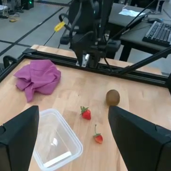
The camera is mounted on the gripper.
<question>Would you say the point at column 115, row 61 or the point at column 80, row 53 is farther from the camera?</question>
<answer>The point at column 115, row 61</answer>
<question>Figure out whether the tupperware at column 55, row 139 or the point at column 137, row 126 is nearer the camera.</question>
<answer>The point at column 137, row 126</answer>
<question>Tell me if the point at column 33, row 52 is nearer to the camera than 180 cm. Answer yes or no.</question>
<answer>Yes</answer>
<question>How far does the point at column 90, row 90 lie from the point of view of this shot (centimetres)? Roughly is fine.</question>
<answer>67 cm</answer>
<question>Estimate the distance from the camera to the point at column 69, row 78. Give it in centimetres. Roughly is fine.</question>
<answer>71 cm</answer>
